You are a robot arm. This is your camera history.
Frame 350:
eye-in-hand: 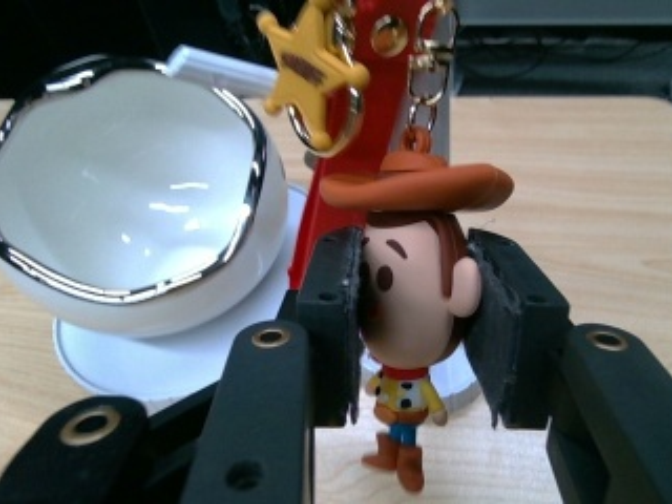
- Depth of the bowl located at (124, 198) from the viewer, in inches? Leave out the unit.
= 10.5
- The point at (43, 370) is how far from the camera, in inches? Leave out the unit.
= 10.5
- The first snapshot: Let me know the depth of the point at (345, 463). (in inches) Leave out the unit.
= 7.7
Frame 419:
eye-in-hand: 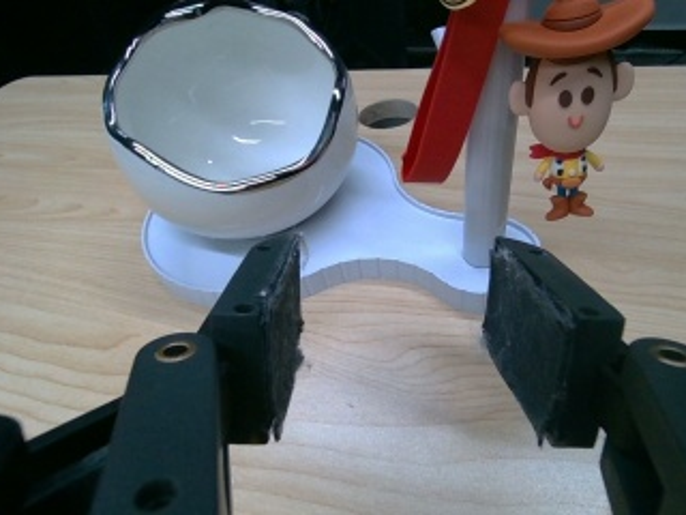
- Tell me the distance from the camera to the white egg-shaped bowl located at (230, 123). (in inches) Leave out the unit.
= 11.9
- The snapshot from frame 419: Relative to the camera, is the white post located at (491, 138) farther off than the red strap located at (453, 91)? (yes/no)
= Yes
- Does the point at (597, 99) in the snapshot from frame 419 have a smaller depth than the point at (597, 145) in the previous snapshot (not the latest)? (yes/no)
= Yes
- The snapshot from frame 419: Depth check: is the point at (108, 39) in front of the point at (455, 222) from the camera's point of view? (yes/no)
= No
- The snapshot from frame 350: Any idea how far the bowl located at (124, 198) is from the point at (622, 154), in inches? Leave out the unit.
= 12.4
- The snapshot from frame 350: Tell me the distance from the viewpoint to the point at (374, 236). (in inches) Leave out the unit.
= 3.7
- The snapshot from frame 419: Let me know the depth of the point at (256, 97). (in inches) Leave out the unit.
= 11.9
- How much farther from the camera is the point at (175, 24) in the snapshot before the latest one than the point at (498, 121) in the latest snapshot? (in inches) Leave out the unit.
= 48.0
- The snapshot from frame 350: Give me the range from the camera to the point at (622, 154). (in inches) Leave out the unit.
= 11.5
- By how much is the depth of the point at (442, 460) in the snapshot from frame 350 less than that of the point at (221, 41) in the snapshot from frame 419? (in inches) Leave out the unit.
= 3.1
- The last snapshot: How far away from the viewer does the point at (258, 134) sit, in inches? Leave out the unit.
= 11.9
